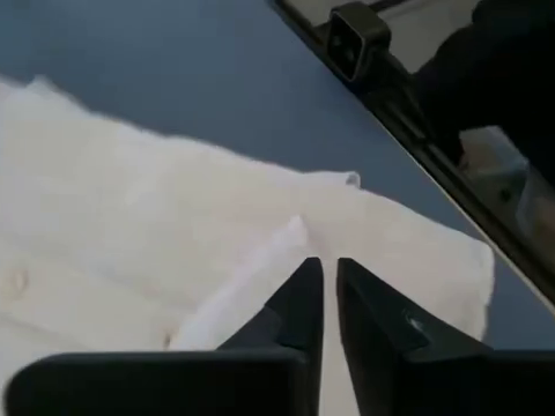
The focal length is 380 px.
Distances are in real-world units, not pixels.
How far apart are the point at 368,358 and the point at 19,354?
22.2 cm

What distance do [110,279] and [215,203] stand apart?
0.08m

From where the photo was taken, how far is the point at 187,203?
0.26 meters

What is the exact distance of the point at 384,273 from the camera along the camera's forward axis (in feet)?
0.75

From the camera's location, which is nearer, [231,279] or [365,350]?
[365,350]

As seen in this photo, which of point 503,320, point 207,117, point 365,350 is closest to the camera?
point 365,350

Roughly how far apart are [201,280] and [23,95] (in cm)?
22.9

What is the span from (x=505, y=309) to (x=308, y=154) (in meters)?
0.17

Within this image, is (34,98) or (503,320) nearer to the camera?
(503,320)

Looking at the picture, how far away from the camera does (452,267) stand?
22.9cm

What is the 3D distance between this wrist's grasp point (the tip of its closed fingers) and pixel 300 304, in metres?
0.04

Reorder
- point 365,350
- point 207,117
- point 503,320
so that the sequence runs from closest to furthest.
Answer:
1. point 365,350
2. point 503,320
3. point 207,117

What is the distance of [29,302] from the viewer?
0.753 ft

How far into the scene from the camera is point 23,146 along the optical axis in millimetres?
290

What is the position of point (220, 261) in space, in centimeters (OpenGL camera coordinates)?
(-3.6, -3.4, -23.7)

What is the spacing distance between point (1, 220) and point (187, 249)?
13.0 centimetres

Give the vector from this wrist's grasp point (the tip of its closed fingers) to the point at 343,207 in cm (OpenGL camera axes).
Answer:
(3.1, 2.1, -14.5)

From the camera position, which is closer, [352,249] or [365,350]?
[365,350]

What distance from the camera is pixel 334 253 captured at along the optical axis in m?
0.24

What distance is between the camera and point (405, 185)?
0.883ft

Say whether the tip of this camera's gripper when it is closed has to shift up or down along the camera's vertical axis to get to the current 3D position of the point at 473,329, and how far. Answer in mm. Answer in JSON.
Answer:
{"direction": "down", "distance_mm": 51}

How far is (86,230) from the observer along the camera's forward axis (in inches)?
9.98

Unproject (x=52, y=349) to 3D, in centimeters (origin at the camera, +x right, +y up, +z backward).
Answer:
(-12.7, -8.0, -21.5)

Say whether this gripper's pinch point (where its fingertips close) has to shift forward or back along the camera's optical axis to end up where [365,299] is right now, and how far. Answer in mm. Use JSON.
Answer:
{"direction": "back", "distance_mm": 32}

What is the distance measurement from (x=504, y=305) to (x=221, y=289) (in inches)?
6.87

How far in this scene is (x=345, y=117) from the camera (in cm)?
30.4

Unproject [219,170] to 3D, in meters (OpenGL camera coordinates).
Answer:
(-0.042, 0.028, -0.277)
